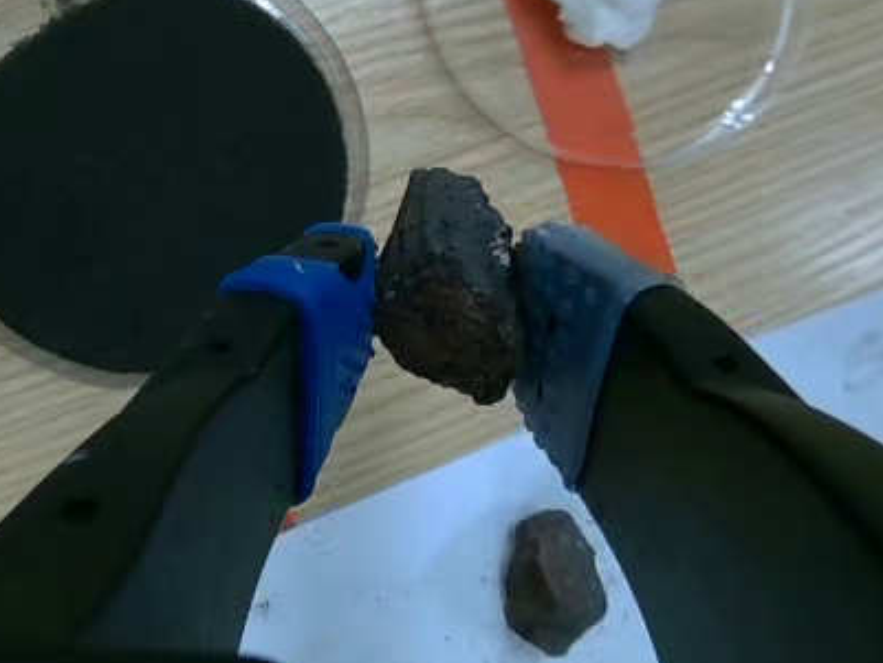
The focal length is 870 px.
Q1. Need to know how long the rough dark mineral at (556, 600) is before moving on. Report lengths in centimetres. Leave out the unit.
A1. 2.9

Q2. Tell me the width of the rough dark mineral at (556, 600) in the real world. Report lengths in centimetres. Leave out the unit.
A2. 2.1

